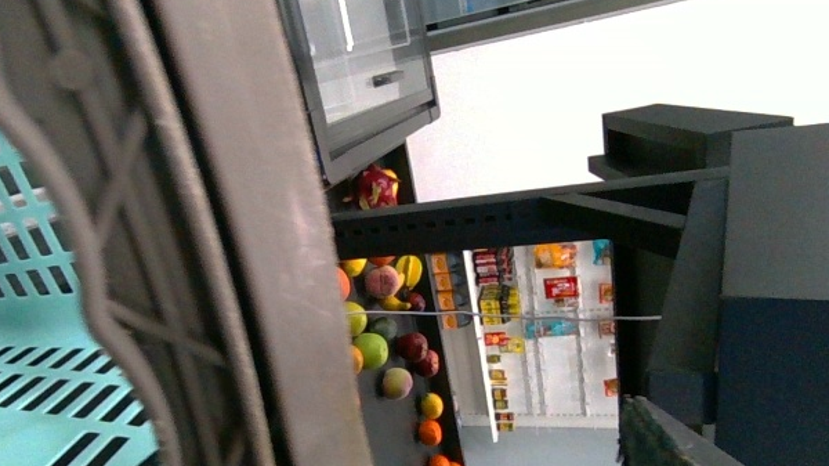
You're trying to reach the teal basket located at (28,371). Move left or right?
Left.
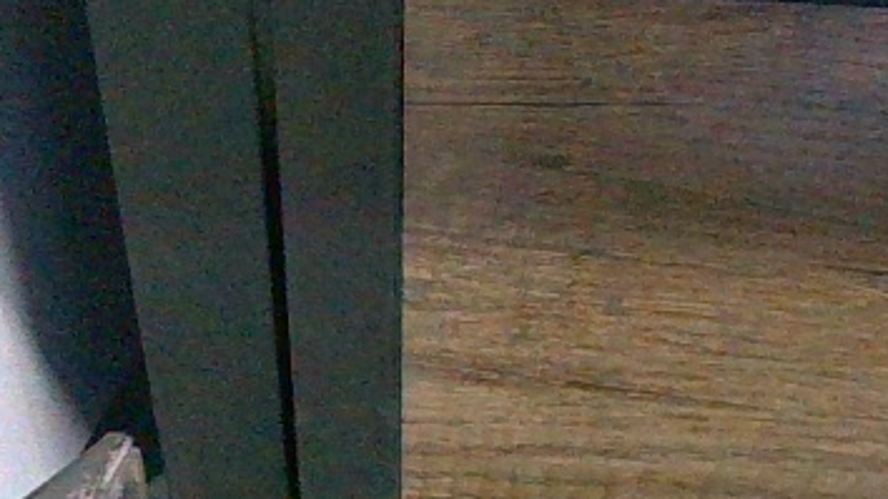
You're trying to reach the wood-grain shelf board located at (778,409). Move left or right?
Right.
